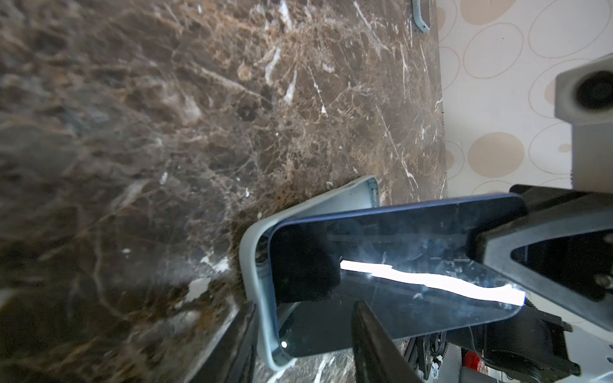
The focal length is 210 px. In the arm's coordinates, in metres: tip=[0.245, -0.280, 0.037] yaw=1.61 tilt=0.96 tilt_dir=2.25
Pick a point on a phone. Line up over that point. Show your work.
Phone: at (388, 257)
Spot straight below the gripper: (277, 304)
Offset right in the image ≈ 0.045 m
Offset up in the image ≈ 0.018 m
Image right, in the arm's axes = (cos(yaw), sin(yaw)) = (cos(1.61), sin(1.61)) = (-0.039, 0.999)
Image up, in the arm's axes = (-sin(yaw), cos(yaw)) = (-0.999, -0.039)
Move = offset right × image right + offset up × image up = 0.045 × (-0.039, 0.999) + 0.018 × (-0.999, -0.039) = (-0.020, 0.044) m
Goal = tip + move = (0.245, -0.280) + (-0.020, 0.044) = (0.225, -0.236) m
Distance to move = √((-0.020)² + 0.044²) = 0.048 m
Lined up before moving (within 0.02 m)? 0.048 ≥ 0.02, so no
